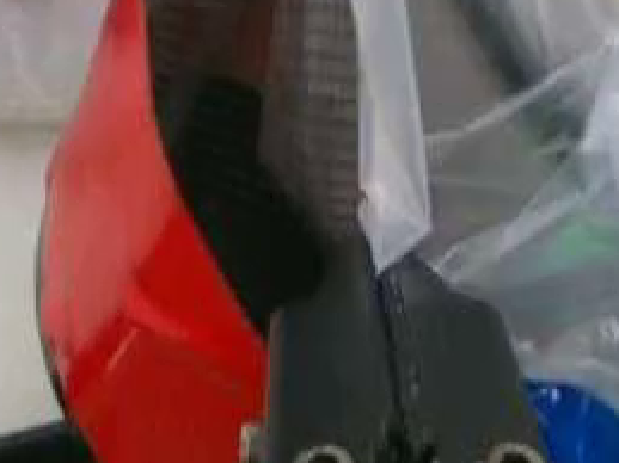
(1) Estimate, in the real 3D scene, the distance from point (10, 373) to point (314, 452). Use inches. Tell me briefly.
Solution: Around 18.4 in.
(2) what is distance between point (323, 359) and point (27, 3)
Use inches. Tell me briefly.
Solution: Roughly 14.3 in.
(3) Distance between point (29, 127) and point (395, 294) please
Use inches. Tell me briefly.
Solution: I'd say 14.9 in.
